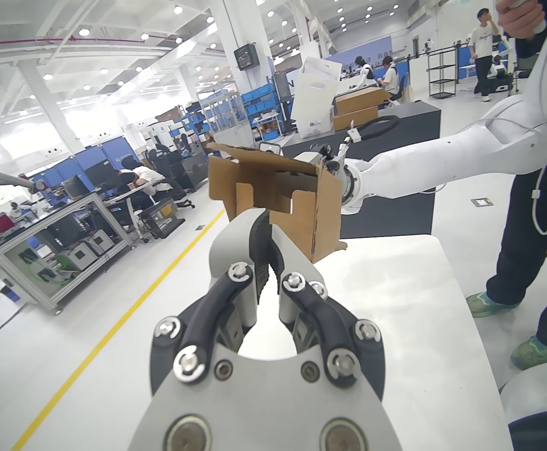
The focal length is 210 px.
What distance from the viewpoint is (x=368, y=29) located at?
5.949m

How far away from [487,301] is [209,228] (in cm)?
255.2

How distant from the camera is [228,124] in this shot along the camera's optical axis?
557.2cm

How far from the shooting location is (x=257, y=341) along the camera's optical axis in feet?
1.575

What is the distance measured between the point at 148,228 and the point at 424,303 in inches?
122.24

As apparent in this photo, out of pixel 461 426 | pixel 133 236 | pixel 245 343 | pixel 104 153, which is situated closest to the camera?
pixel 461 426

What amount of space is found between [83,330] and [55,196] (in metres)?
1.870

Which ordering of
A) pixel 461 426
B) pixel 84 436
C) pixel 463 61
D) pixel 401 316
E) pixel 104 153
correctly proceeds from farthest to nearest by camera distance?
pixel 104 153, pixel 463 61, pixel 84 436, pixel 401 316, pixel 461 426

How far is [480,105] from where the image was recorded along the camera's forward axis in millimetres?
3382

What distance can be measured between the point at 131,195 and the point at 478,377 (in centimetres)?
355.3

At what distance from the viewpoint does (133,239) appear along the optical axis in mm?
3011

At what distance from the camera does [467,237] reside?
1318mm

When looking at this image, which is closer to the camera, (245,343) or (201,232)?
(245,343)

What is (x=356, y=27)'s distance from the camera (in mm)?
6014

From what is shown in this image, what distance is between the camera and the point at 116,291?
6.946 ft

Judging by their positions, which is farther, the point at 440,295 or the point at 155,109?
the point at 155,109

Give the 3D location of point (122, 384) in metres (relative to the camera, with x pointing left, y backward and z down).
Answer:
(0.913, -1.210, 0.986)

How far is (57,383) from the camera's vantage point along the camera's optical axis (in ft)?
4.362

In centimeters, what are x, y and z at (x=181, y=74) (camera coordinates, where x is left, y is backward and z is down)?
(296.4, -684.3, -534.1)

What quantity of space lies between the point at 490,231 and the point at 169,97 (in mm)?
9081

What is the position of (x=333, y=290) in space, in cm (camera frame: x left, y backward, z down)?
(-17.3, -53.1, 16.2)

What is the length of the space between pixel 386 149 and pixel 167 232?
2799 mm

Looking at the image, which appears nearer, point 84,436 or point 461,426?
point 461,426
